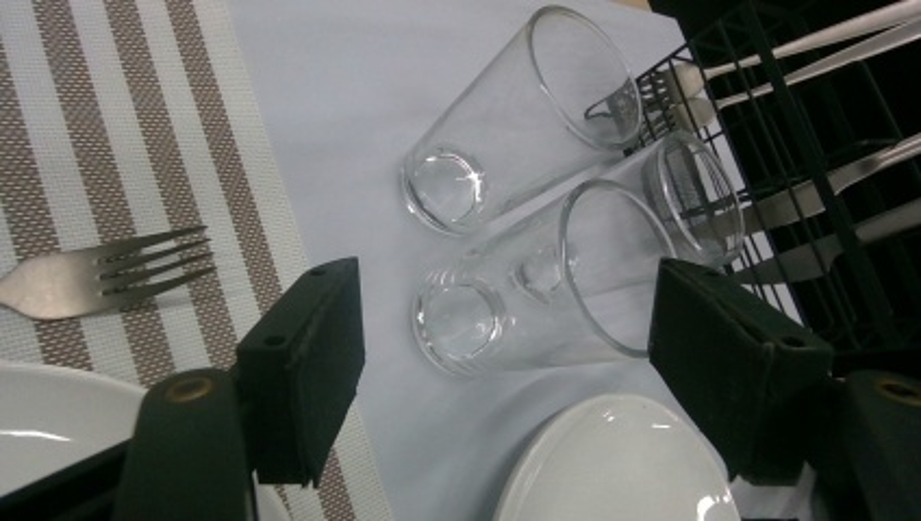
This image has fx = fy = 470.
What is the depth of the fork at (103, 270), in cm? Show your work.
Actual size: about 2.2 cm
Edge pixels: (99, 246), (111, 306)
Apparent size = sqrt((111 - 99)^2 + (306 - 246)^2) = 61 px
Distance = focal length * actual size / apparent size = 470 * 2.2 / 61 = 17.0 cm
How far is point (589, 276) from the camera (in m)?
0.210
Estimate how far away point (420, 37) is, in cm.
29.6
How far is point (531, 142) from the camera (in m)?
0.187
